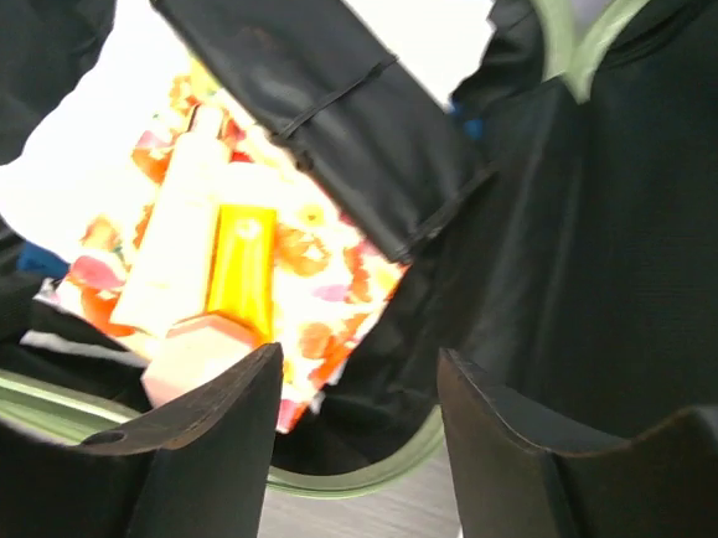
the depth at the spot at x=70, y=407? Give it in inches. 10.0 inches
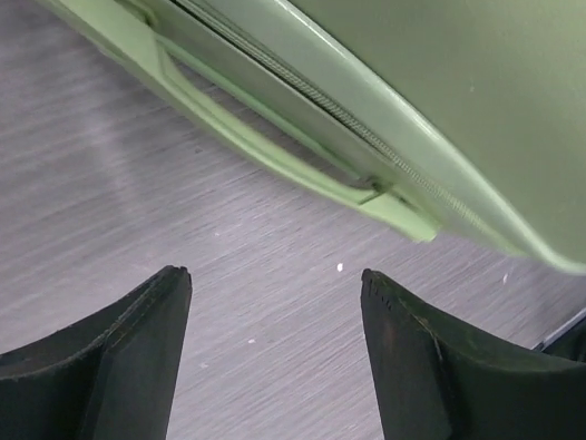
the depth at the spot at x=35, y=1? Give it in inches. 8.1 inches
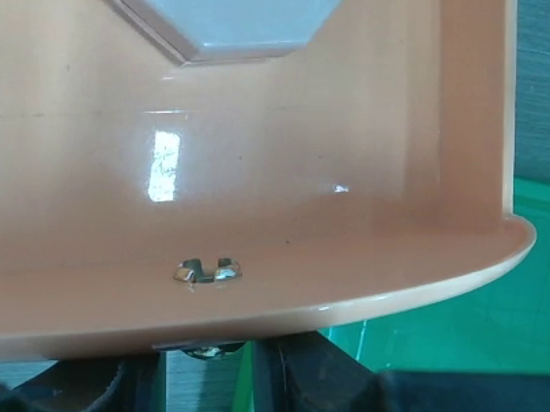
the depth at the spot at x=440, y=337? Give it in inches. 16.4 inches
